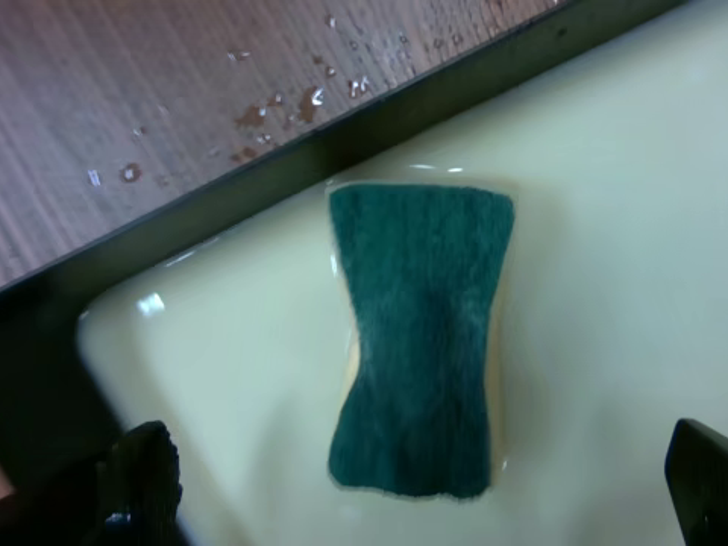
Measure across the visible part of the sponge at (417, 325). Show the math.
Actual size ≈ 8.5 cm
Endpoints: (412, 495), (422, 185)
Size in the image = √((422 - 412)² + (495 - 185)²) = 310 px
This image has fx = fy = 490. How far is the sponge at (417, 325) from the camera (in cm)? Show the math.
Distance = focal length × actual size / size in the image = 490 × 8.5 / 310 = 13.4 cm
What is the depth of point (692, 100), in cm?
14.6
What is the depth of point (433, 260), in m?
0.133
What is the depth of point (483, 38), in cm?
15.0
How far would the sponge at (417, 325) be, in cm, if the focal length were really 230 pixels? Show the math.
Distance = focal length × actual size / size in the image = 230 × 8.5 / 310 = 6.3 cm
